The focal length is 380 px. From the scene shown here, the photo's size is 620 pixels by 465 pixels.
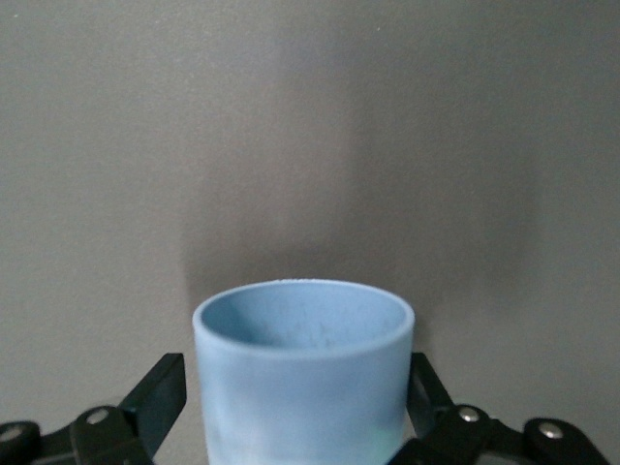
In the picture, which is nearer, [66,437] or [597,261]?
[66,437]

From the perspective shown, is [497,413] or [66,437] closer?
[66,437]

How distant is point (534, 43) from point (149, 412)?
0.222 meters

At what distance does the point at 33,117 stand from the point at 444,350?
0.227 m

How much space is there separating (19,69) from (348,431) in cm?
21.8

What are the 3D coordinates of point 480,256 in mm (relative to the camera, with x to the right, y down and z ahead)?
(79, 10, 175)

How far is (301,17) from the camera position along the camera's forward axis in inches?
6.99

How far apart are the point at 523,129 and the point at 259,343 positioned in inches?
6.15

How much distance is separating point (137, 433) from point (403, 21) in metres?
0.197

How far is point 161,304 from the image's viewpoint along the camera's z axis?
0.178 meters

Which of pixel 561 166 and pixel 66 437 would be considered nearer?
pixel 66 437

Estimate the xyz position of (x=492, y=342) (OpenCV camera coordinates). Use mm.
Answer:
(84, 51, 175)

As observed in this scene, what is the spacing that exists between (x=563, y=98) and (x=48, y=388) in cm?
28.2

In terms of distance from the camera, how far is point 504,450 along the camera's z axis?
9.7 centimetres

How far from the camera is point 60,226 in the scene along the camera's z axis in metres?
0.180

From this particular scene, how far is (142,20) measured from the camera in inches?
7.05

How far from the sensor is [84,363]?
17.8 cm

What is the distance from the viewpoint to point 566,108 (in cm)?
17.5

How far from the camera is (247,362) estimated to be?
0.110m

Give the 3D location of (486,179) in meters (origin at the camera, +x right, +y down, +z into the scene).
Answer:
(0.082, -0.025, 0.175)

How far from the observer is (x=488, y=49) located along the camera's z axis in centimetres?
17.6
